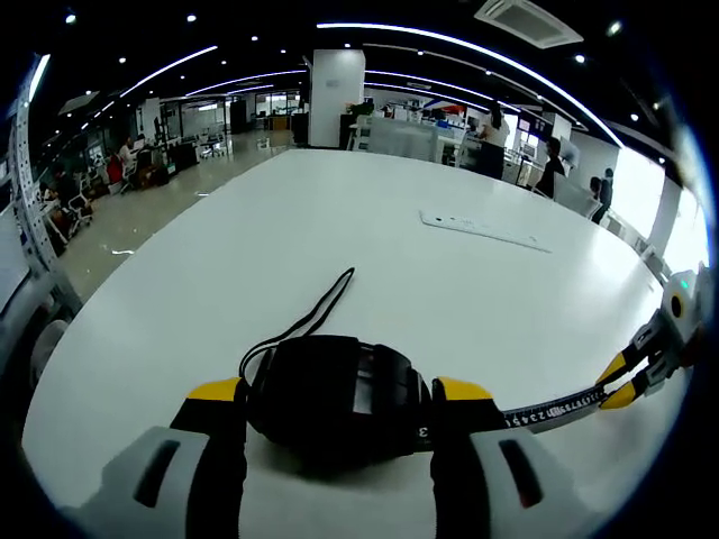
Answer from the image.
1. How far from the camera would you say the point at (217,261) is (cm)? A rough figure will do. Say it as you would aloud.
Twenty-six centimetres.
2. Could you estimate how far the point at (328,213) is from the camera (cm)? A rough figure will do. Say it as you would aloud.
Thirty-seven centimetres.
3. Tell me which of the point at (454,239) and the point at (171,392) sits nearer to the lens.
The point at (171,392).
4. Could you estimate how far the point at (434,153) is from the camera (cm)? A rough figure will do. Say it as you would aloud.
One hundred thirty-two centimetres.
